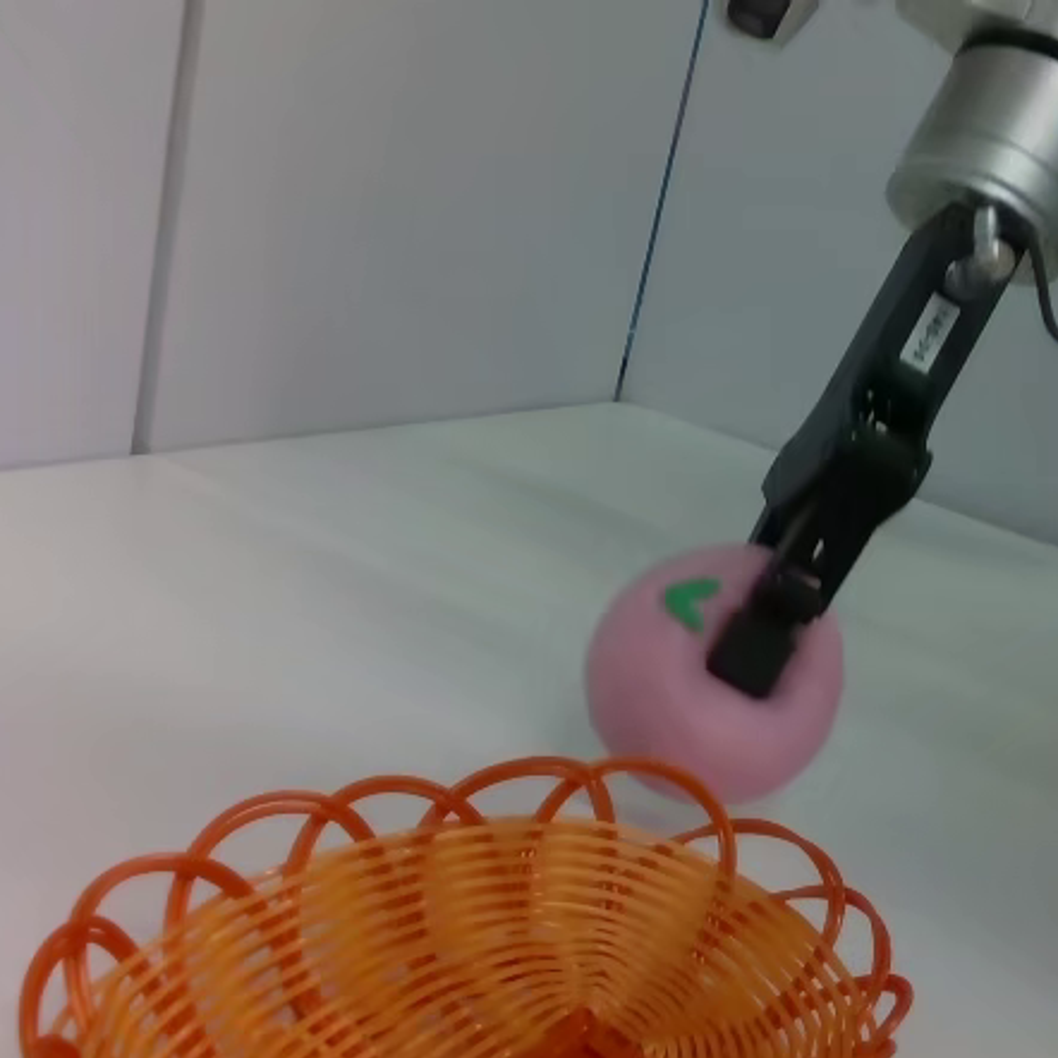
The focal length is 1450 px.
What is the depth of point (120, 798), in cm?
34.1
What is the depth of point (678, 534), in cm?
64.0
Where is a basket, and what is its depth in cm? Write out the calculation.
Location: (458, 982)
Edges: (37, 952), (891, 952)
Size in pixels = 891 - 37 = 854 px
Physical size ≈ 15.9 cm
Depth = focal length · physical size / size in pixels = 1450 · 15.9 / 854 = 27.0 cm
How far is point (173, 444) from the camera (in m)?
0.582
